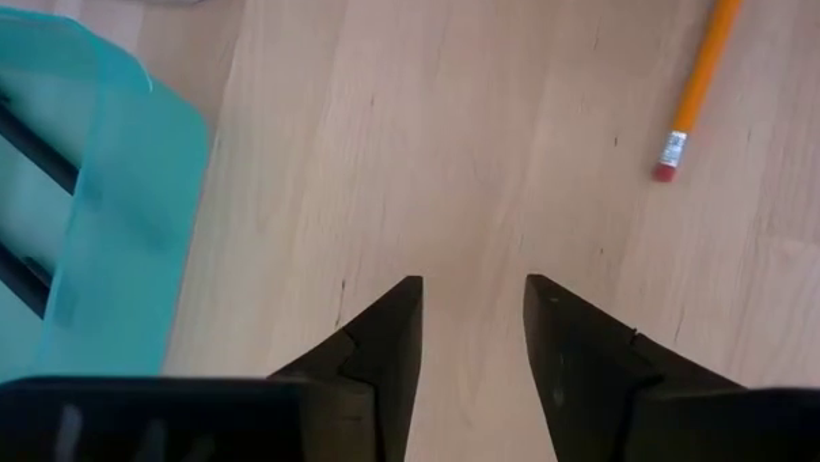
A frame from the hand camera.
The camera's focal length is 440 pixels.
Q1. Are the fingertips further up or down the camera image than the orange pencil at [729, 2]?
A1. Down

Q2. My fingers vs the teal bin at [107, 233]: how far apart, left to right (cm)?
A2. Left: 12.1 centimetres

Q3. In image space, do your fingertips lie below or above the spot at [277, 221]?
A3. Below

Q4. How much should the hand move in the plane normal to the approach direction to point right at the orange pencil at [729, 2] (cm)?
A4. Right: 11.1 centimetres, then up: 7.9 centimetres

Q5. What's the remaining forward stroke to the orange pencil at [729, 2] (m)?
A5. 0.103 metres

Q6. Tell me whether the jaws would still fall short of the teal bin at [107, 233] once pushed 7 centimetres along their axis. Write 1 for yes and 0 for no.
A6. 0

